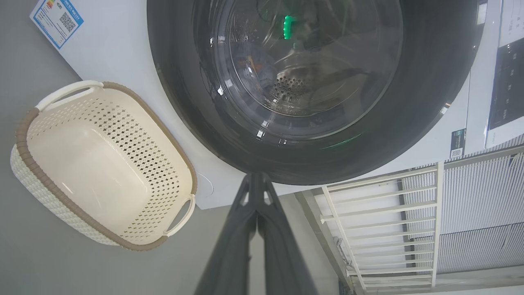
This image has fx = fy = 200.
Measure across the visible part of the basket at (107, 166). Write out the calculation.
Real size ≈ 23.1 cm
Edges: (58, 216), (157, 117)
Size in pixels = √((157 − 58)² + (216 − 117)²) = 140 px
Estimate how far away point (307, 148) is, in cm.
38.6
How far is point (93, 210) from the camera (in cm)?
39.1
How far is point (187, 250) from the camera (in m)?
0.553
